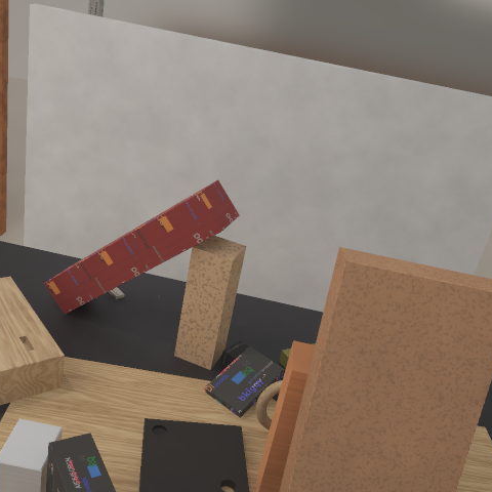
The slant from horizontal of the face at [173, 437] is 0 deg.
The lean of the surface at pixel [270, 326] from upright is 90 deg.
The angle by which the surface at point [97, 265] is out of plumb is 0 deg.
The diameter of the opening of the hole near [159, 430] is 0.5 inches.
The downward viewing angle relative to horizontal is 26 deg.
